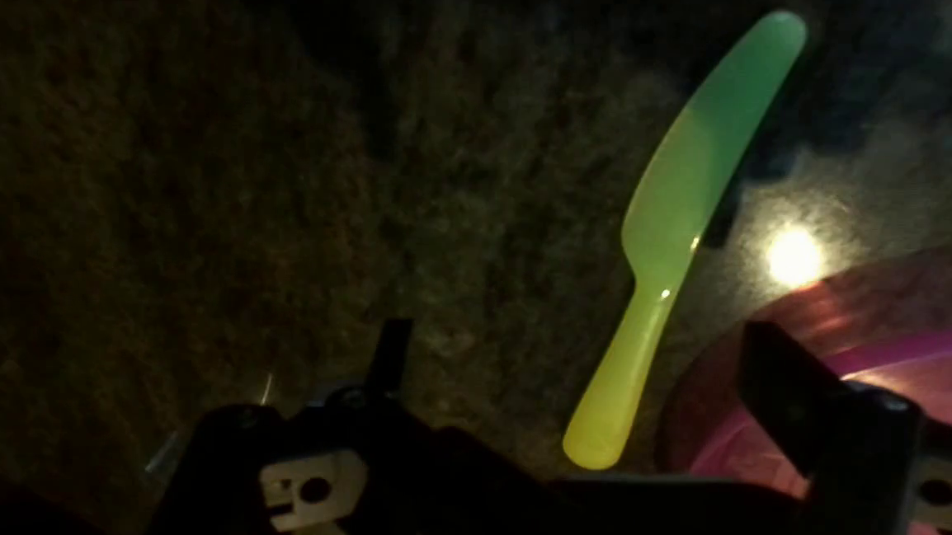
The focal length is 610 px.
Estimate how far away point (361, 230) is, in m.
0.21
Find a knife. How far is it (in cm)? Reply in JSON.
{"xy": [669, 226], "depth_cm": 17.8}
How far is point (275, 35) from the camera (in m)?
0.18
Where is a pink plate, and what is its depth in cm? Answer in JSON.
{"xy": [916, 349], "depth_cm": 17.6}
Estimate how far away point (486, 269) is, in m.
0.21
